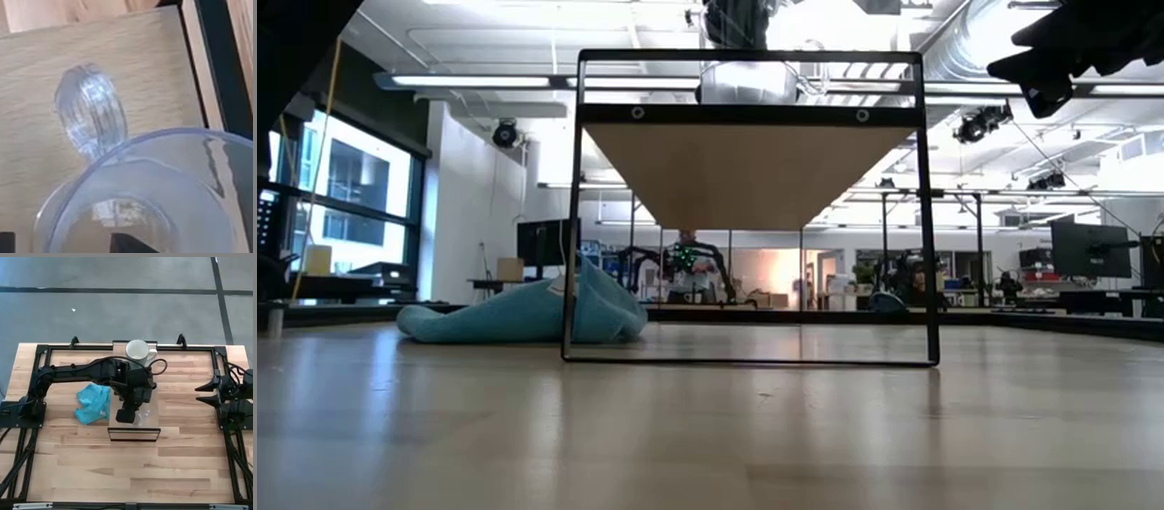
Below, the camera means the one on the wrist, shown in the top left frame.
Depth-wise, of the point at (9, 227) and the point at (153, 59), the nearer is the point at (9, 227).
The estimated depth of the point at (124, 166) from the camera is 187 mm.
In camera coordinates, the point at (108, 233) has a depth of 188 mm.
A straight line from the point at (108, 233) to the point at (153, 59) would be 77 mm long.
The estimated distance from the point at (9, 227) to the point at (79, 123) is 52 mm.
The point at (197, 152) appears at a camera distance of 181 mm.
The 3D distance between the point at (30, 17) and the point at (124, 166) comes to 208 mm.
